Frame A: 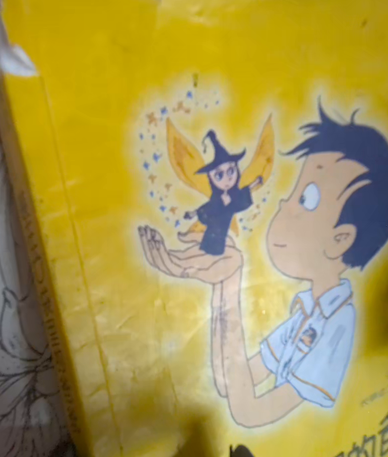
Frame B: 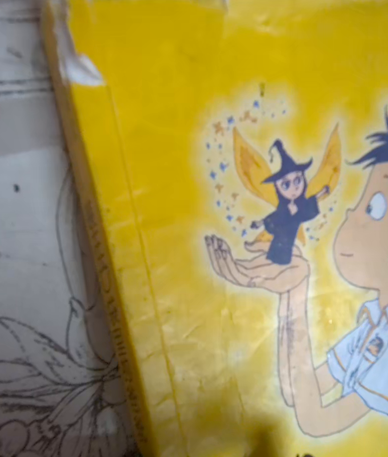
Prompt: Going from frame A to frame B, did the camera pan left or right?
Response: left

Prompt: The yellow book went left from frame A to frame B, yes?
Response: no

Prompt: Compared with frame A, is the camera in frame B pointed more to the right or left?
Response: left

